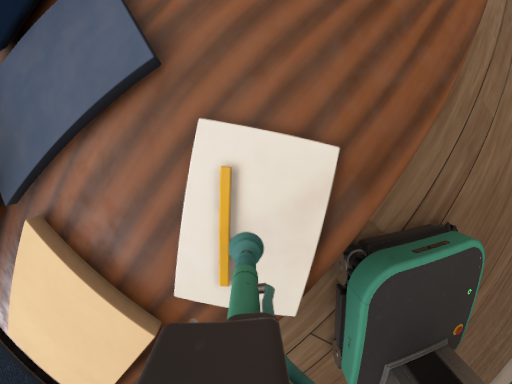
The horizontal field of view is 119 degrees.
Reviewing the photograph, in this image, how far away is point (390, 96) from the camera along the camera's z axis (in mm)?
267

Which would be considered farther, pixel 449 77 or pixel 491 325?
pixel 491 325

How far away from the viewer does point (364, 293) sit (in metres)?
0.534

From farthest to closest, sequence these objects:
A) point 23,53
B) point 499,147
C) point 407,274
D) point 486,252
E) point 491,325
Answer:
point 491,325, point 486,252, point 499,147, point 407,274, point 23,53

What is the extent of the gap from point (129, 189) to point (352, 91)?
0.296 meters

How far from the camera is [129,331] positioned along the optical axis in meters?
0.266

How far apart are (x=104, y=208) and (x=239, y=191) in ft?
0.588

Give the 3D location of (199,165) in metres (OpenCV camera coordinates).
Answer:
(-0.061, -0.029, 0.261)

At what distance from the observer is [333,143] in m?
0.274

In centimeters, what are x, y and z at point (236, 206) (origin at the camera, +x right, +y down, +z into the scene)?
(-2.1, 1.6, 26.9)

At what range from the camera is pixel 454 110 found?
0.720 metres

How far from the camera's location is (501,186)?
77.3 cm

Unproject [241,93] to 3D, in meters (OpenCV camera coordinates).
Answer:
(-0.016, -0.111, 0.263)

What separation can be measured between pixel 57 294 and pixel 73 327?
60mm

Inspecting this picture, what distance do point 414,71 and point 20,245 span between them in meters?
0.624

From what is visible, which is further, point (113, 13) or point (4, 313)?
point (4, 313)

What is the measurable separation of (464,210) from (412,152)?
851mm

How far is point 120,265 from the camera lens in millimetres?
288

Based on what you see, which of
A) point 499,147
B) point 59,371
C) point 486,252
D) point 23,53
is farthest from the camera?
point 486,252

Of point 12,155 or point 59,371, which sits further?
point 59,371

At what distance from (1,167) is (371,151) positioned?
0.537 meters

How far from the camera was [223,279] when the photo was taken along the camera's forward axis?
0.272 metres

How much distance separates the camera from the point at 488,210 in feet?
2.580
